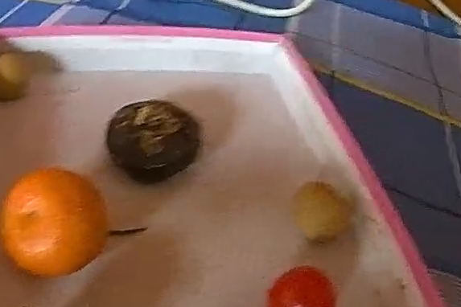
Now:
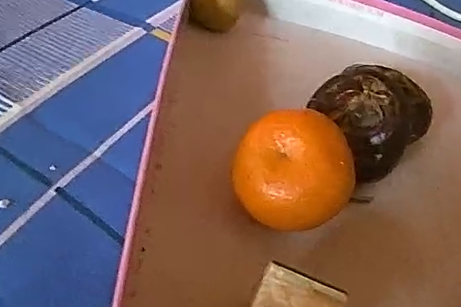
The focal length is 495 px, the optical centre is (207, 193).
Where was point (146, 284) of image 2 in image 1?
out of view
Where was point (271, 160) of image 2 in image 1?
[22, 220]
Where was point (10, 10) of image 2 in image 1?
out of view
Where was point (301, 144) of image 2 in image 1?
[43, 201]
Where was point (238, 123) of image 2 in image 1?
hidden
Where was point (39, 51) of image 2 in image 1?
out of view
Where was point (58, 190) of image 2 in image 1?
out of view
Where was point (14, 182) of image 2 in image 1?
out of view
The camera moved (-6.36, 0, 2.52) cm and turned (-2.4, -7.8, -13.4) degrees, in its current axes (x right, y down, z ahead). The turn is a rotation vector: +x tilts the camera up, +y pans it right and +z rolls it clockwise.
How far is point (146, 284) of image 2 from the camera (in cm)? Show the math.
In image 1: out of view, so can't triangulate
Depth: about 14.9 cm
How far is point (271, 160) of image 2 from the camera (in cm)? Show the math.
In image 1: (22, 220)
Lens distortion: too large to triangulate
Depth: about 15.3 cm
